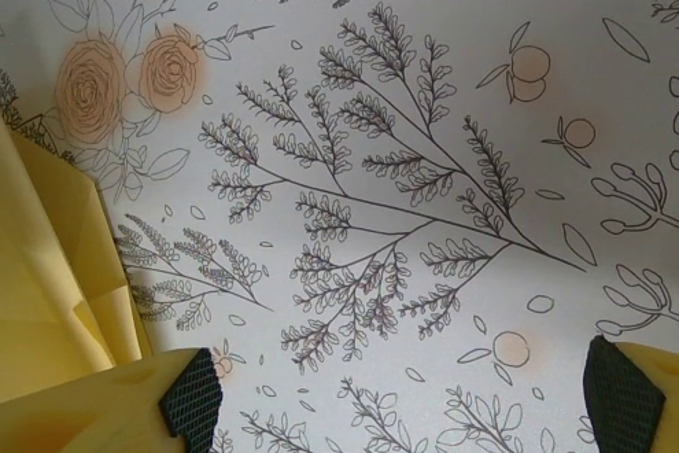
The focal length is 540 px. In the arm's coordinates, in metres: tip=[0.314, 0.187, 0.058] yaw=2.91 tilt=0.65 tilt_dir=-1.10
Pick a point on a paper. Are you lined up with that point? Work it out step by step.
Paper: pixel (523, 124)
Going straight down, the gripper lands at: (483, 312)
Gap right in the image ≈ 0.012 m
Gap up in the image ≈ 0.047 m
Image right, in the arm's axes = (cos(yaw), sin(yaw)) = (cos(2.91), sin(2.91)) = (-0.973, 0.230)
Image up, in the arm's axes = (-sin(yaw), cos(yaw)) = (-0.230, -0.973)
Move = gap right · image right + gap up · image up = 0.012 · (-0.973, 0.230) + 0.047 · (-0.230, -0.973) = (-0.022, -0.043) m
Target = tip + move = (0.314, 0.187) + (-0.022, -0.043) = (0.292, 0.144) m
Length of the move = √((-0.022)² + (-0.043)²) = 0.048 m
Lined up (within 0.02 m)? 0.048 ≥ 0.02, so no
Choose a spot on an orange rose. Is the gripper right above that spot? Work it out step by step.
Orange rose: pixel (89, 89)
Going straight down, the gripper lands at: (483, 312)
Gap right in the image ≈ -0.147 m
Gap up in the image ≈ 0.070 m
Image right, in the arm's axes = (cos(yaw), sin(yaw)) = (cos(2.91), sin(2.91)) = (-0.973, 0.230)
Image up, in the arm's axes = (-sin(yaw), cos(yaw)) = (-0.230, -0.973)
Move = gap right · image right + gap up · image up = -0.147 · (-0.973, 0.230) + 0.070 · (-0.230, -0.973) = (0.127, -0.102) m
Target = tip + move = (0.314, 0.187) + (0.127, -0.102) = (0.441, 0.085) m
Length of the move = √(0.127² + (-0.102)²) = 0.163 m
Lined up (within 0.02 m)? 0.163 ≥ 0.02, so no
